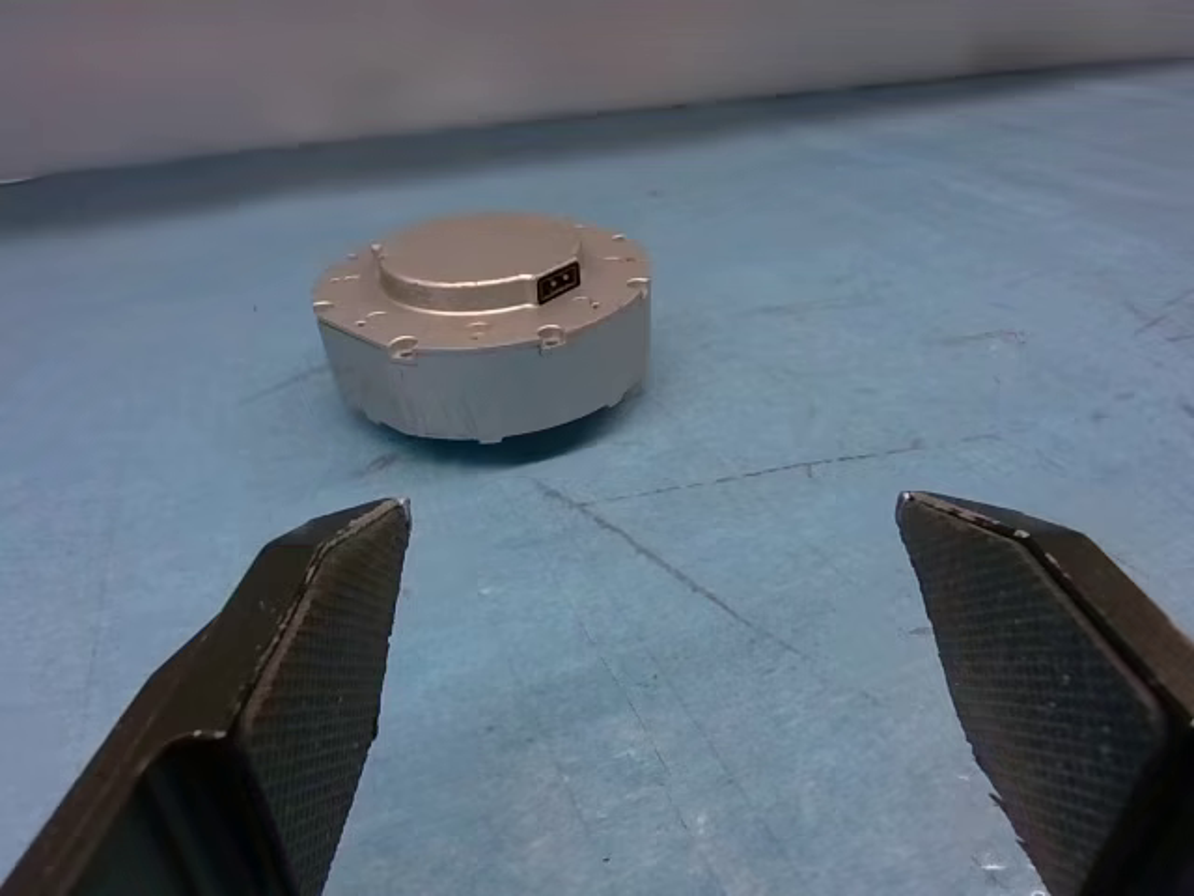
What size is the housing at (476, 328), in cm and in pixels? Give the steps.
Real size ≈ 9.4 cm
Edges: (319, 328), (650, 328)
Apparent size = 650 - 319 = 331 px
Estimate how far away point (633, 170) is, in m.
0.46
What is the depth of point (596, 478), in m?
0.20
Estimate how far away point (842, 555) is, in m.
0.17
